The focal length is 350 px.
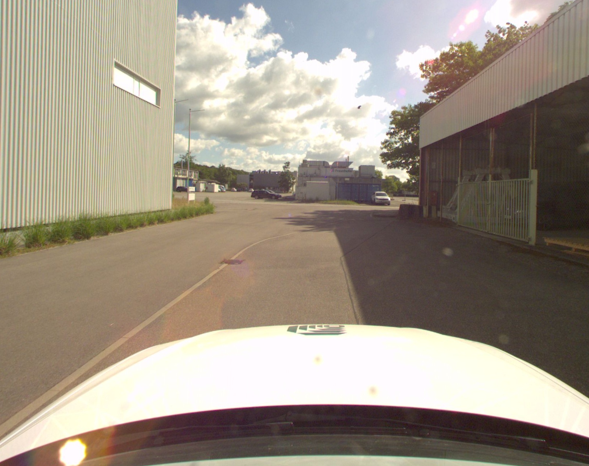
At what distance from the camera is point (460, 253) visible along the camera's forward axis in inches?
334

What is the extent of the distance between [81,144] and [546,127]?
72.8ft

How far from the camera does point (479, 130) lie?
18.7 metres

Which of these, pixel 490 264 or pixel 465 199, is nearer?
pixel 490 264

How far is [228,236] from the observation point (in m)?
11.9

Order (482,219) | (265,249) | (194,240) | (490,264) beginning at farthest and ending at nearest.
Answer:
1. (482,219)
2. (194,240)
3. (265,249)
4. (490,264)

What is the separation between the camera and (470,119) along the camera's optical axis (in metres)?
12.4

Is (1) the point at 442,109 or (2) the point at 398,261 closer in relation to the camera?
(2) the point at 398,261

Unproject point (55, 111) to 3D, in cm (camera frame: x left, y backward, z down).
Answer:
(785, -1158, -398)

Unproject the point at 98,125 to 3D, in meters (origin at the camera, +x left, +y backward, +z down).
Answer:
(7.66, -13.78, -4.19)

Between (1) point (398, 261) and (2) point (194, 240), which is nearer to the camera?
(1) point (398, 261)

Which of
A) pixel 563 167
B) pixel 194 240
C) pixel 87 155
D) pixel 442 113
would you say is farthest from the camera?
pixel 563 167

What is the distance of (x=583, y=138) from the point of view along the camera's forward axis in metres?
18.3

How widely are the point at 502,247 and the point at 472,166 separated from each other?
1149 cm

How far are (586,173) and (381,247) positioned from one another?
17.1 m

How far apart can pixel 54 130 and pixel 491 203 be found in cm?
1479

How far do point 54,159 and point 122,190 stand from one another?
4084mm

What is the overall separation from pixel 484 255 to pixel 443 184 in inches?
481

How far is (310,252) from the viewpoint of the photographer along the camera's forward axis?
894 centimetres

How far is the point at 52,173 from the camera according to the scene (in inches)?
464

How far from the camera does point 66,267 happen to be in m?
6.93

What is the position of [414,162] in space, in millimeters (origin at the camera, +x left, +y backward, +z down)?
(-10780, -30474, -6196)

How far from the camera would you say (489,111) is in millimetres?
10845
